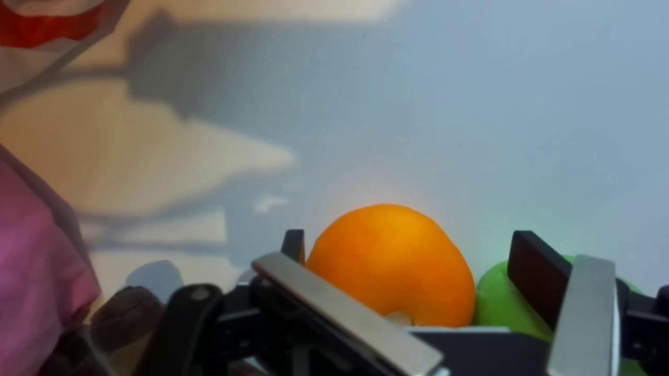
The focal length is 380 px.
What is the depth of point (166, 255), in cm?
20.4
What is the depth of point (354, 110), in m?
0.186
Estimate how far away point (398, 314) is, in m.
0.170
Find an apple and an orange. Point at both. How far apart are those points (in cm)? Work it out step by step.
Apple: pixel (502, 300), depth ~ 17.3 cm
Orange: pixel (391, 260), depth ~ 16.7 cm
Offset across the image ~ 5.4 cm
Depth offset = 17.3 - 16.7 = 0.6 cm
Distance = sqrt(offset across the image**2 + depth offset**2) = sqrt(5.4**2 + 0.6**2) = 5.4 cm
